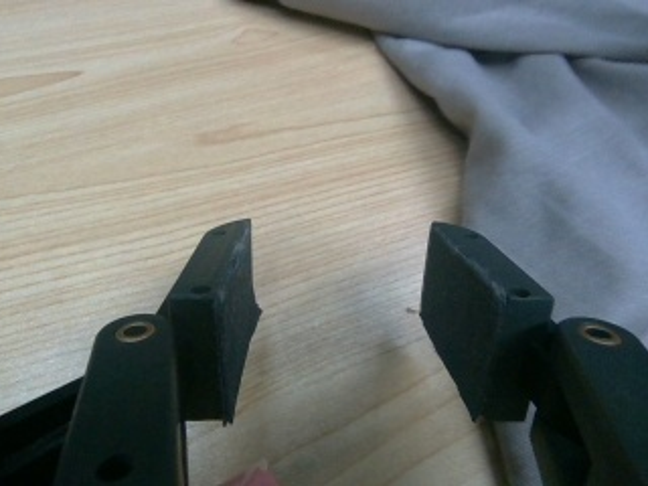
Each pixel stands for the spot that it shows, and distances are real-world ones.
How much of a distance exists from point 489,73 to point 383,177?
0.073 metres

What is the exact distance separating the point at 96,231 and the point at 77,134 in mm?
45

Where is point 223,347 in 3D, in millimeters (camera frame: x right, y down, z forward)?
(-17, 17, 73)

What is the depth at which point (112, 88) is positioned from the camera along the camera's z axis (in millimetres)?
166

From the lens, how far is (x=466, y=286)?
0.083 m

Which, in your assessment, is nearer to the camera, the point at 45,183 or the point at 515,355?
the point at 515,355

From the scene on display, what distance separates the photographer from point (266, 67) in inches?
7.11

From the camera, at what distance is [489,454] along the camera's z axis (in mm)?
104

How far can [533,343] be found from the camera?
0.074 metres

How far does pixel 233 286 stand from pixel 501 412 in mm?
52

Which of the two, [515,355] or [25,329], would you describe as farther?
[25,329]

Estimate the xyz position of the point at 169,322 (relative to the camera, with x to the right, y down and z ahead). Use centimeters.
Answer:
(-2.5, 1.3, 6.9)

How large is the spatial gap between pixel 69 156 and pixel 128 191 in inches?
1.08

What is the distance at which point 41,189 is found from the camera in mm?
135

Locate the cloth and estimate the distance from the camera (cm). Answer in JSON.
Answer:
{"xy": [580, 152], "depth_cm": 15.6}

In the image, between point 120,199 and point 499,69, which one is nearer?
point 120,199

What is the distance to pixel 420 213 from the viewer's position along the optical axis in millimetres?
143

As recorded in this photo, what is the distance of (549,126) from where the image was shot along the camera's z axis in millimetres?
166
